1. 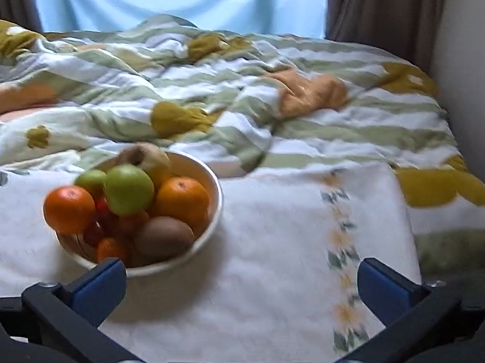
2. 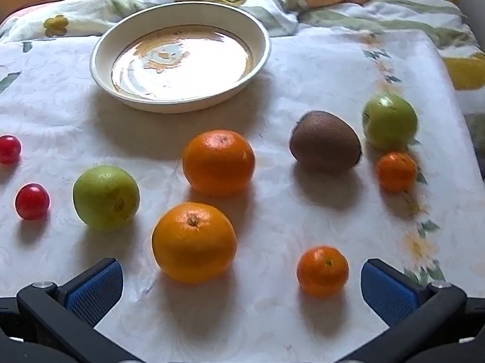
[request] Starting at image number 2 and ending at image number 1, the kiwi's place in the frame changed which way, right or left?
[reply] left
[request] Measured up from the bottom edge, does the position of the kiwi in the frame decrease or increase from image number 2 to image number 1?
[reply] decrease
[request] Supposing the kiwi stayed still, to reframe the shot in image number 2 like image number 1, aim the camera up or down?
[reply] up
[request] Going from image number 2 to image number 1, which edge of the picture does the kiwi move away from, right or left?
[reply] right
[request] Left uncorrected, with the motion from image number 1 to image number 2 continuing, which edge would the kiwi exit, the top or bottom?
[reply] top
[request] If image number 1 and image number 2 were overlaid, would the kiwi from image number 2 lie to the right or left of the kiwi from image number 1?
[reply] right
